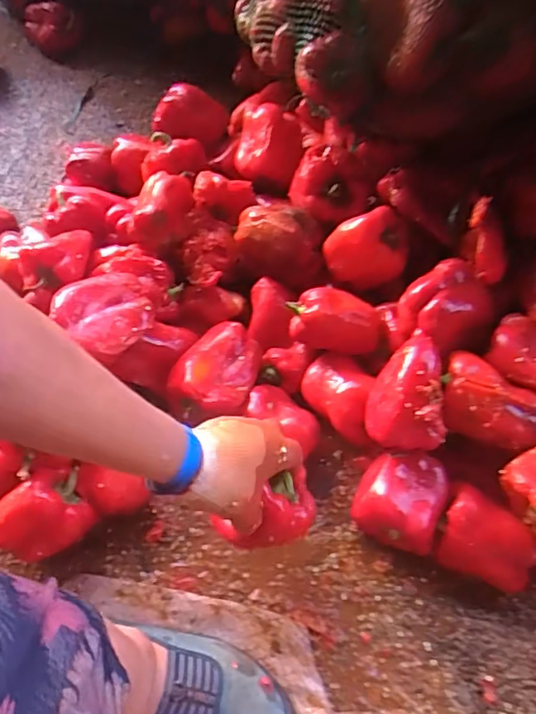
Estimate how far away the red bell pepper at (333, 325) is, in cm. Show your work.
Endpoints: (286, 305), (381, 322)
Actual span: about 11.5 cm
Span in the image = sqrt((381 - 286)^2 + (322 - 305)^2) = 97 px
Focal length: about 560 px
Distance from the camera = focal length * actual span / span in the image = 560 * 11.5 / 97 = 66.4 cm
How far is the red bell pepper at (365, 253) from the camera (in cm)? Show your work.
Endpoints: (322, 249), (409, 249)
Actual span: about 10.7 cm
Span in the image = 409 - 322 = 87 px
Distance from the camera = focal length * actual span / span in the image = 560 * 10.7 / 87 = 68.9 cm
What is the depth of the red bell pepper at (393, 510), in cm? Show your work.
Endpoints: (422, 452), (391, 547)
Actual span: about 11.1 cm
Span in the image = sqrt((422 - 391)^2 + (547 - 452)^2) = 100 px
Distance from the camera = focal length * actual span / span in the image = 560 * 11.1 / 100 = 62.2 cm
